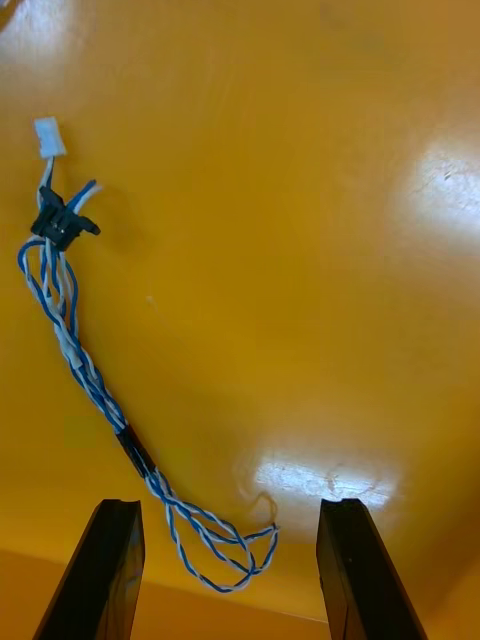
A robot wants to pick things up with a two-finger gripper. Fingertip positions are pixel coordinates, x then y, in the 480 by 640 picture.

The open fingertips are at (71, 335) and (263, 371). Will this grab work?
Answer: No

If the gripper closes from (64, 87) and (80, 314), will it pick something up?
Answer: Yes

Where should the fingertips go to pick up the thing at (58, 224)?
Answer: [[42, 137], [112, 274]]

